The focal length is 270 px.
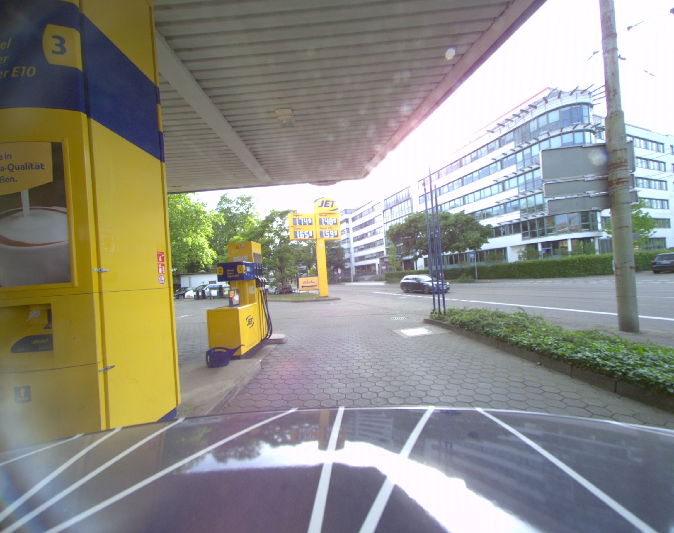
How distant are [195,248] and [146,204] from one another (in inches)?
1455

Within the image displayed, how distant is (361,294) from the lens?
2463 centimetres

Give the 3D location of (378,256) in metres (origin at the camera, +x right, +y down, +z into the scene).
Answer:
(11.09, -2.63, 70.07)

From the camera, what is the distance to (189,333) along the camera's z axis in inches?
374

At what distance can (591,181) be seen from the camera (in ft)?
20.1

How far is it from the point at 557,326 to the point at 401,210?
2142 inches

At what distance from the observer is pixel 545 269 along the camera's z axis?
2517 centimetres

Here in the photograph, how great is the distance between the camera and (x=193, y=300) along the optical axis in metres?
27.8

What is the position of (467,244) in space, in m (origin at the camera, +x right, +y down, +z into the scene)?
(14.43, -2.41, 29.05)

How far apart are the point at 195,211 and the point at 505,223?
42238 millimetres

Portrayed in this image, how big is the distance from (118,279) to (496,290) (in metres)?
21.6

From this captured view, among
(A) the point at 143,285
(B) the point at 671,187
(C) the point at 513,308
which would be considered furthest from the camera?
(B) the point at 671,187

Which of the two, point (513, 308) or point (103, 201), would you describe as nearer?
point (103, 201)

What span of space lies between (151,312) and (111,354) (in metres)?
0.53

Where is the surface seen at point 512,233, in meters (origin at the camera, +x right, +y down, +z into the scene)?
(24.53, -4.54, 36.68)

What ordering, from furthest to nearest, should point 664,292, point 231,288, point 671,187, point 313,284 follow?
point 671,187 → point 313,284 → point 664,292 → point 231,288

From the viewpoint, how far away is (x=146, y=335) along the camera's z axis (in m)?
2.47

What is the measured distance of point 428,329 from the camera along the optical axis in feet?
25.7

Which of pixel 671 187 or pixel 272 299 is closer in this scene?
pixel 272 299

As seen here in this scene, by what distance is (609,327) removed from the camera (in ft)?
23.8

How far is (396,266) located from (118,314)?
170 ft

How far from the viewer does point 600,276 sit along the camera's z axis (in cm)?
2277

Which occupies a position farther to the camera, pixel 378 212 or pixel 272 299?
pixel 378 212
